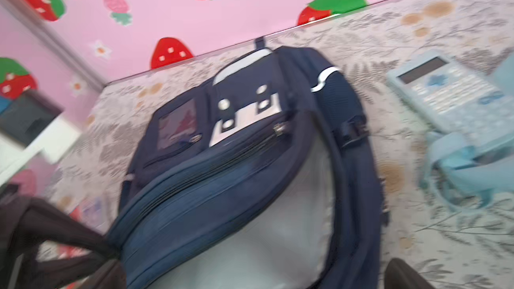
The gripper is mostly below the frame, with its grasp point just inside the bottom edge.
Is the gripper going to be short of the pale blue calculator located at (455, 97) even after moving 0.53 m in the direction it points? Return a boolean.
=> false
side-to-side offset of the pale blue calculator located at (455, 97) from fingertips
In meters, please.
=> right 0.238 m
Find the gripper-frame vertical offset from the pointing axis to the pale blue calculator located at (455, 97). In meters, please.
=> down 0.027 m
